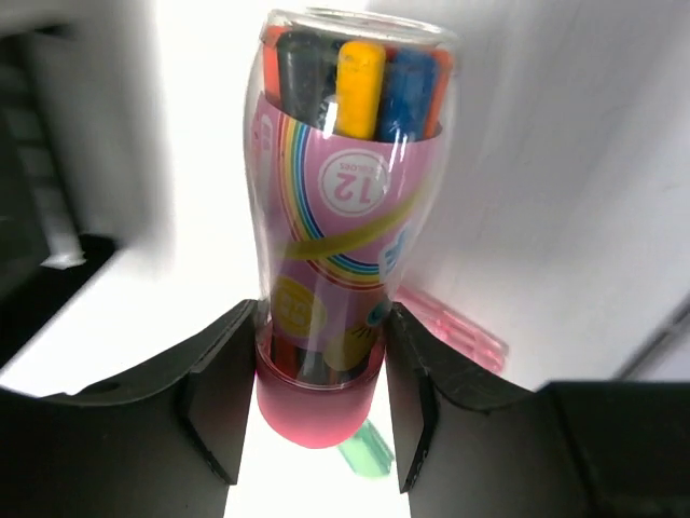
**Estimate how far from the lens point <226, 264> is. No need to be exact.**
Its depth is about 23 cm.

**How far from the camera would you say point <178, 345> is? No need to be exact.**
The camera is 10 cm from point <178, 345>.

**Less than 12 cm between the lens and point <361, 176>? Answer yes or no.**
Yes.

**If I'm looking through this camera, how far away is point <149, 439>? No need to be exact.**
Depth: 6 cm.

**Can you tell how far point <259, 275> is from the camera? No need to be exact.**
Maybe 22 cm.

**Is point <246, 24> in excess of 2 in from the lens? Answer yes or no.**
Yes.

